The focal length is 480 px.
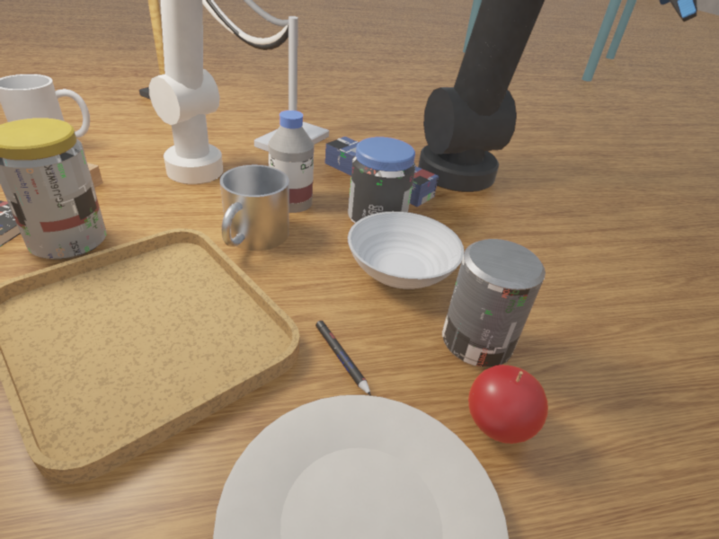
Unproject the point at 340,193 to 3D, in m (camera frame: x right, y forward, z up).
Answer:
(-0.030, 0.728, 0.116)

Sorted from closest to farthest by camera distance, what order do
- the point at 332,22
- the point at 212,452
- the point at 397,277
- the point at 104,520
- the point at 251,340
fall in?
the point at 104,520
the point at 212,452
the point at 251,340
the point at 397,277
the point at 332,22

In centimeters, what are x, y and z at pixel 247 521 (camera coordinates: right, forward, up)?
(-7.7, 32.8, -17.4)

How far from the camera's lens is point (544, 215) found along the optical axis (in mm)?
731

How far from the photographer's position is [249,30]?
150.7 cm

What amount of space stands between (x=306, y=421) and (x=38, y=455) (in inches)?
7.68

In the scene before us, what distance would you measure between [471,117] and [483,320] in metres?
0.387

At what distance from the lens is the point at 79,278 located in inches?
20.49

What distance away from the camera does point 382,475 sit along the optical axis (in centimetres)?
37.1

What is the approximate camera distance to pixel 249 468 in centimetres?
35.6

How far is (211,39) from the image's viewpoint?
4.551ft

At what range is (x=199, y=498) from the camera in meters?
0.349

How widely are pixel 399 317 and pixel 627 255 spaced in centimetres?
36.5

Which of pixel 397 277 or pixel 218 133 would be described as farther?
pixel 218 133

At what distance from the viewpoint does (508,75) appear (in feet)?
2.191

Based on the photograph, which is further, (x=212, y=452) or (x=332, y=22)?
(x=332, y=22)

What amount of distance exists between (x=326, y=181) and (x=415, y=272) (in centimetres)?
25.5
